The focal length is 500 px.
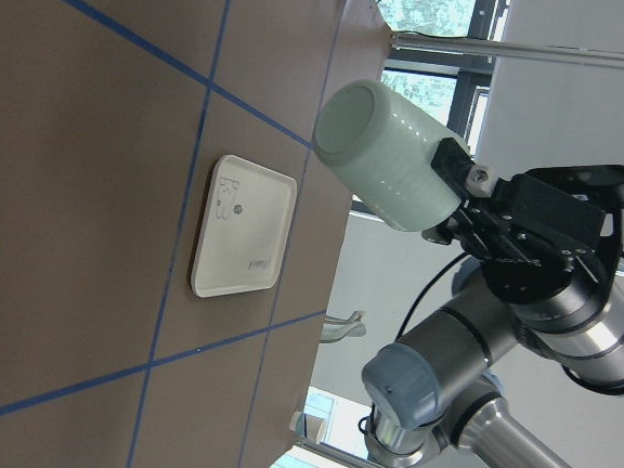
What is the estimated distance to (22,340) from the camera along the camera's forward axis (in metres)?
0.491

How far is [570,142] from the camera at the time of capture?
7.527ft

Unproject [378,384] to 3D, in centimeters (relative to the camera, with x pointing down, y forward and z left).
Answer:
(14.7, 49.3, -6.5)

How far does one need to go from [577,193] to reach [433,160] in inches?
5.46

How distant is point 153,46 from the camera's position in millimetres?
566

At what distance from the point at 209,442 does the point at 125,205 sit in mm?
549

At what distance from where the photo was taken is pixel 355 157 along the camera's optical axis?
0.340 m

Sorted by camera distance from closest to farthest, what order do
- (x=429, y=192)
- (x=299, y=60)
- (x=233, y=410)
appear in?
(x=429, y=192), (x=299, y=60), (x=233, y=410)

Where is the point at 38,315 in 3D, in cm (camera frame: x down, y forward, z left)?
(8.3, 50.3, 27.8)

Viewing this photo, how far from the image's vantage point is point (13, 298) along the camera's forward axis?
1.546 feet

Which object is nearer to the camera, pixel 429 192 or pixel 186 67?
pixel 429 192

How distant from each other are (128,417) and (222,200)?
33.9 cm

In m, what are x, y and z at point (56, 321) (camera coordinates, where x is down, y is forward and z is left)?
(0.093, 0.527, 0.272)

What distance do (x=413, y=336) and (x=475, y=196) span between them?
0.743 ft

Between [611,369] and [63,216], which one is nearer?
[611,369]

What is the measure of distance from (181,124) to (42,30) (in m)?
0.222

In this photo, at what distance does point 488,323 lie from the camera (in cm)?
51.6

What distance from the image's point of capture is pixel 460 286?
1.852 ft

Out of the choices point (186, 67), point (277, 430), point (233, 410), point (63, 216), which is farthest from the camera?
point (277, 430)

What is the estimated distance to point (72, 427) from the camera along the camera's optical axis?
0.584m

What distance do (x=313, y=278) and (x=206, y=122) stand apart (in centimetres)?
64.9

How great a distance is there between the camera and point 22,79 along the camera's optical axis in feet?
1.409

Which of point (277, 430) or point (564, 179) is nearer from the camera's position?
point (564, 179)
